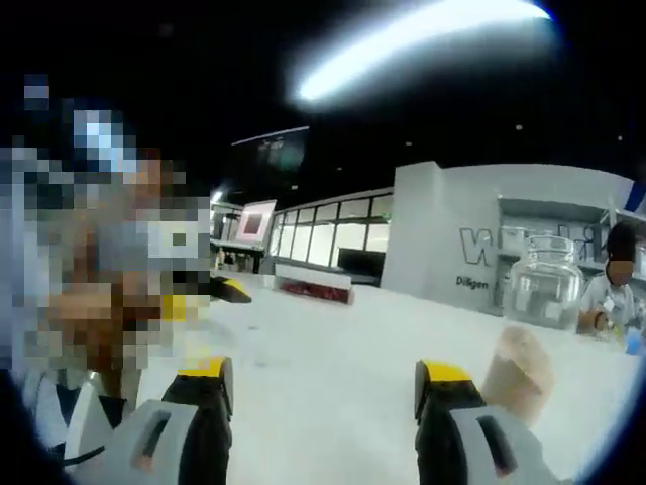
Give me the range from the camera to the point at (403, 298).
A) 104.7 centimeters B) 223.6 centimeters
A
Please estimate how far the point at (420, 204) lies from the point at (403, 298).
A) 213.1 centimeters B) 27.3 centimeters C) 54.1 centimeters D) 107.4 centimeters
A
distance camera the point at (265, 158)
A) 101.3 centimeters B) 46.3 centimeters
A
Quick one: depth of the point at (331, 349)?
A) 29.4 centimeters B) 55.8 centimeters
A
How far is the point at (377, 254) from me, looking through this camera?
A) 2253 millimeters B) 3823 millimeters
B
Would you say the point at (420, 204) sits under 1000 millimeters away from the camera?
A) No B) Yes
A
